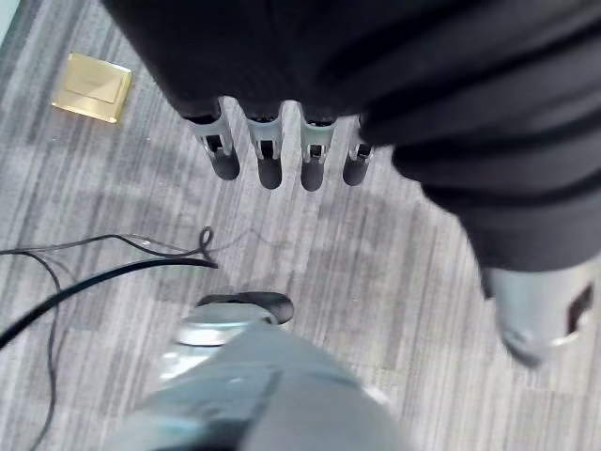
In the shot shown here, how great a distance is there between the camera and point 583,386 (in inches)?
28.13

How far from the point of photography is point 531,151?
0.059 meters

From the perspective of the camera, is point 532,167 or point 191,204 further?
point 191,204

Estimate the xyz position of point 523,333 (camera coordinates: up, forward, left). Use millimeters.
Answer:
(-37, 121, -89)

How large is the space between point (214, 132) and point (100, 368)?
629 millimetres

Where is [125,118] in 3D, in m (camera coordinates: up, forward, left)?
(0.239, 0.570, 0.350)

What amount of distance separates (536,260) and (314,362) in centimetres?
19.5

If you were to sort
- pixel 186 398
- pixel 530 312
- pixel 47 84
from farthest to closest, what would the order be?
1. pixel 47 84
2. pixel 186 398
3. pixel 530 312

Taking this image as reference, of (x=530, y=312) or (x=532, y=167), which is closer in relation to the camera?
(x=532, y=167)

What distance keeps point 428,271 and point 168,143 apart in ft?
1.972

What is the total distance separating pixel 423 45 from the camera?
49 mm

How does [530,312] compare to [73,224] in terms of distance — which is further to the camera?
[73,224]

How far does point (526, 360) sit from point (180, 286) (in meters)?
0.573

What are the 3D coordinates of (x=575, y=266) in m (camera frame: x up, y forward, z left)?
(-0.007, 0.089, -0.081)

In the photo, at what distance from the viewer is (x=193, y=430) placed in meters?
0.161

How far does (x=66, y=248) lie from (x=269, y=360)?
54.5 centimetres

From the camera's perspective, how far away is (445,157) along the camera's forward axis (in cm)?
7.2

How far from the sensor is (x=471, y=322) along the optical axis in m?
0.652

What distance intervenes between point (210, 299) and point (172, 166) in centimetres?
27.6

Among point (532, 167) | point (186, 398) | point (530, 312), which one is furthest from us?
point (186, 398)

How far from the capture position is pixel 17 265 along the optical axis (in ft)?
1.785

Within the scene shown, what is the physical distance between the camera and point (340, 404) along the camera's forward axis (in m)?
0.183

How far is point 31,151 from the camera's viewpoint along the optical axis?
54.5 cm
